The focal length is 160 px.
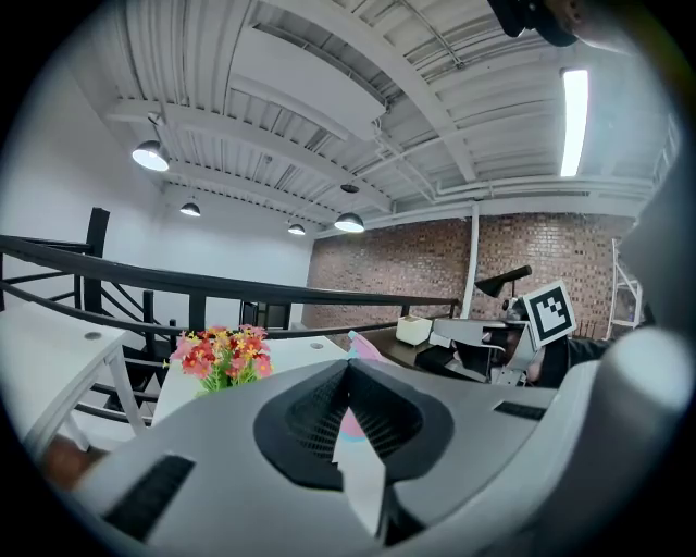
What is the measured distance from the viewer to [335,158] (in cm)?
237.5

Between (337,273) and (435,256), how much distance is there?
276.9 cm

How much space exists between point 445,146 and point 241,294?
278.0 centimetres

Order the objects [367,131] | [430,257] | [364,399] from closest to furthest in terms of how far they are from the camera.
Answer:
[364,399] < [367,131] < [430,257]

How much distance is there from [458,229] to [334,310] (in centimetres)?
344.7

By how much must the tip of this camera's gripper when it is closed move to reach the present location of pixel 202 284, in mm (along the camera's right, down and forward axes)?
(-570, -32, 403)

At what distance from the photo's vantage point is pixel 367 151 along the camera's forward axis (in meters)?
2.127

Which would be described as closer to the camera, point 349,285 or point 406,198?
point 406,198

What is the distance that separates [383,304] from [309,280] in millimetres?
5046

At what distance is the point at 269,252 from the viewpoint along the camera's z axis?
4884 millimetres

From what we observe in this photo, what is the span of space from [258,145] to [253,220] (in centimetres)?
316.8

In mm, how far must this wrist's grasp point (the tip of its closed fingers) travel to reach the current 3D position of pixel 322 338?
700

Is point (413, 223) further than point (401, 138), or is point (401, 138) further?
point (413, 223)

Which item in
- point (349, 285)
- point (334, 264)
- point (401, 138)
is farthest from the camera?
point (334, 264)

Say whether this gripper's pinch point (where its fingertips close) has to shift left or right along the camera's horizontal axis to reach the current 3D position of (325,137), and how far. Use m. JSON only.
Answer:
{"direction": "left", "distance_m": 0.333}

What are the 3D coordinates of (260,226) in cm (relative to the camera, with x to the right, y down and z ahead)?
(-271.5, -161.0, 459.4)

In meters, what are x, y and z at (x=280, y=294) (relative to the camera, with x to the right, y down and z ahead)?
(-0.305, 0.069, 0.699)

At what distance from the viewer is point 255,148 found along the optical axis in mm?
1778

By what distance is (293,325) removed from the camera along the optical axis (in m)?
5.838

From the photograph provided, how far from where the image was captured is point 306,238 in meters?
5.648

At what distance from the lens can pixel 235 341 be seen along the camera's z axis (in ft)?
0.885

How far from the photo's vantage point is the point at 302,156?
213.2cm

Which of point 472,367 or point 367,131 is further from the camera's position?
point 367,131

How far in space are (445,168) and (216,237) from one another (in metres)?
5.542

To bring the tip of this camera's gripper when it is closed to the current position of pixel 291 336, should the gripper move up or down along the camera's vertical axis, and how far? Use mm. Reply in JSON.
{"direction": "down", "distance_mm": 236}

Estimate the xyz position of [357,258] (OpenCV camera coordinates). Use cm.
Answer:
(23.6, -54.9, 435.2)

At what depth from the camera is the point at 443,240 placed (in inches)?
111.13
